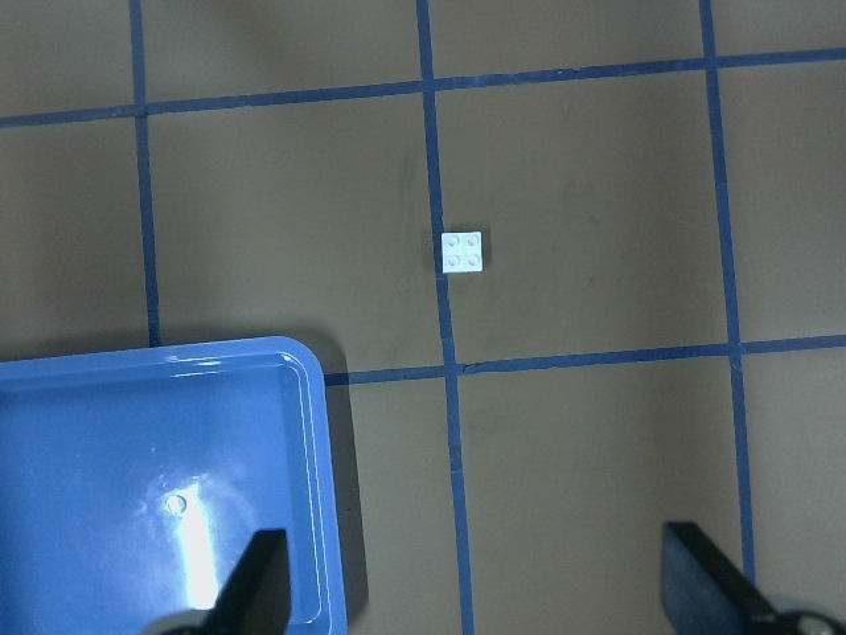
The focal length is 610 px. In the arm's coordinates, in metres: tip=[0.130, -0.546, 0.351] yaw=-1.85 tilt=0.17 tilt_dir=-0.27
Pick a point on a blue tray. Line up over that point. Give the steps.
Blue tray: pixel (148, 459)
Going straight down, the gripper lands at: (446, 416)
Offset right in the image: about -0.250 m
Offset up in the image: about -0.031 m
Image right, in the arm's axes = (cos(yaw), sin(yaw)) = (cos(-1.85), sin(-1.85)) = (-0.276, -0.961)
Image up, in the arm's axes = (-sin(yaw), cos(yaw)) = (0.961, -0.276)
Move = offset right * image right + offset up * image up = -0.250 * (-0.276, -0.961) + (-0.031) * (0.961, -0.276) = (0.039, 0.249) m
New position = tip + move = (0.130, -0.546) + (0.039, 0.249) = (0.169, -0.297) m
Distance to move = sqrt(0.039^2 + 0.249^2) = 0.252 m
Lined up before the move (within 0.02 m)? 0.252 >= 0.02, so no
